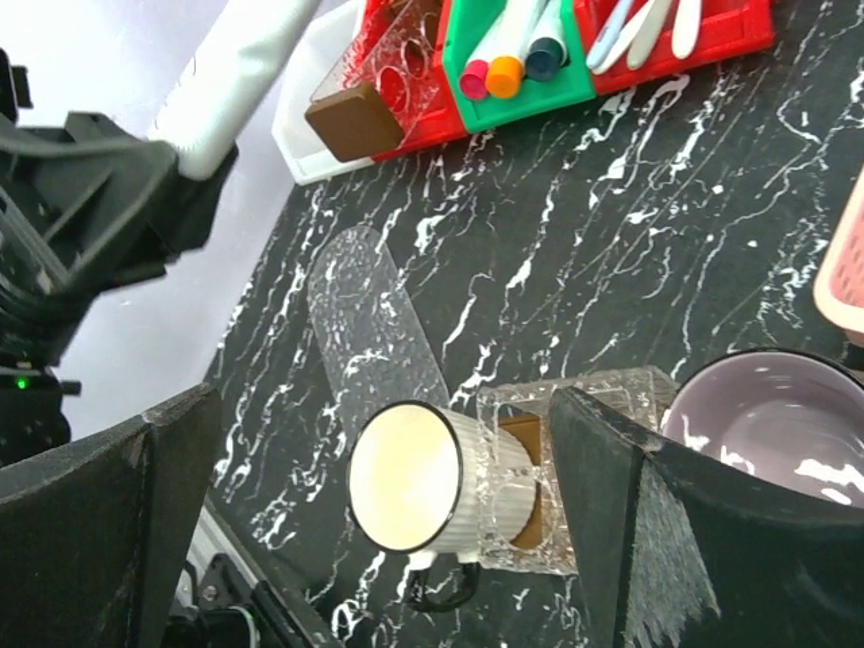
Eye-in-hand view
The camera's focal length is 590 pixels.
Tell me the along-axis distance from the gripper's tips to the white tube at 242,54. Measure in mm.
approximately 150mm
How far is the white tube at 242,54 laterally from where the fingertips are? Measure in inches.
left by 2.3in
